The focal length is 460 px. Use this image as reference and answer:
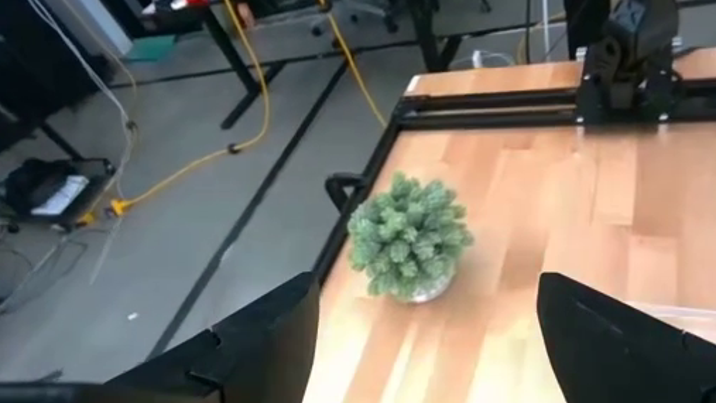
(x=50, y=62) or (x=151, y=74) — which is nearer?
(x=50, y=62)

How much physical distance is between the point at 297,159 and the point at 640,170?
7.262ft

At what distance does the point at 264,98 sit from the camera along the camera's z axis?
341.6 centimetres

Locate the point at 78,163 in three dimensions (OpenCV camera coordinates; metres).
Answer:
(-2.049, -0.278, 3.440)

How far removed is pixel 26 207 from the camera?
10.281 feet

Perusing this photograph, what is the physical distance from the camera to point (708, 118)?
60.4 centimetres

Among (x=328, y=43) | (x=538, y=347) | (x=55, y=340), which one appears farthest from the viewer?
(x=328, y=43)

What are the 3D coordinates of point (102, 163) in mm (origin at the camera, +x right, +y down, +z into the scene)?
(-1854, -275, 3402)

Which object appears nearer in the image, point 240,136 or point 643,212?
point 643,212

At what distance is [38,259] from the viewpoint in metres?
2.956

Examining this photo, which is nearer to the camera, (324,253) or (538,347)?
(538,347)

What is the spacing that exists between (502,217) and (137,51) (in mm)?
5828

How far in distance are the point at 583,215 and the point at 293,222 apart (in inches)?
71.46

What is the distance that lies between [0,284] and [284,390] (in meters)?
3.593

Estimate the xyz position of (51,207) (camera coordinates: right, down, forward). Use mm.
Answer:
(-2031, 40, 3107)

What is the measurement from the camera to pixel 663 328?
0.231ft

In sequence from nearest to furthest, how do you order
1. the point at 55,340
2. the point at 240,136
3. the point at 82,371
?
1. the point at 82,371
2. the point at 55,340
3. the point at 240,136

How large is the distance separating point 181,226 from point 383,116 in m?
1.310

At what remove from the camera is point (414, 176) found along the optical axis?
0.759 meters

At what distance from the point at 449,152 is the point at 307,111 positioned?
2392mm

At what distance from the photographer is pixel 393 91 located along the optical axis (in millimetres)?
2834

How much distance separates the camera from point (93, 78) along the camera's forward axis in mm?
4584

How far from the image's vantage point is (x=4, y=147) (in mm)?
3604
